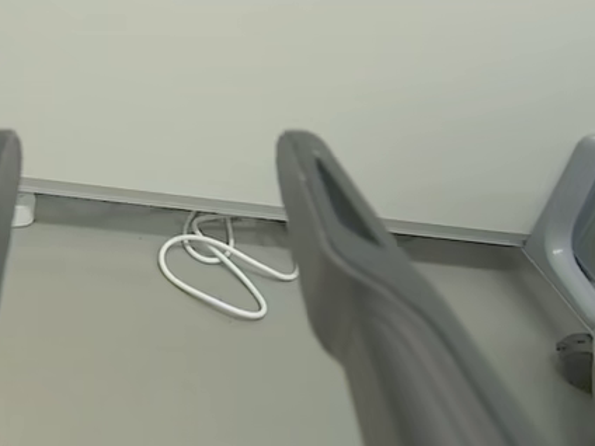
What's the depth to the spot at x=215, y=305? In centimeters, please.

82.6 centimeters.

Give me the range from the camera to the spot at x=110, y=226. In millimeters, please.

879 millimeters.

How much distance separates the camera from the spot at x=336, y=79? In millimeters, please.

778 millimeters.

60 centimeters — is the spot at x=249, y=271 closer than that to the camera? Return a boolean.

False

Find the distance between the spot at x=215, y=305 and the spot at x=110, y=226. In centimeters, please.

17.7 centimeters.

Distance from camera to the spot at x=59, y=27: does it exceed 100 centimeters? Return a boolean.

False

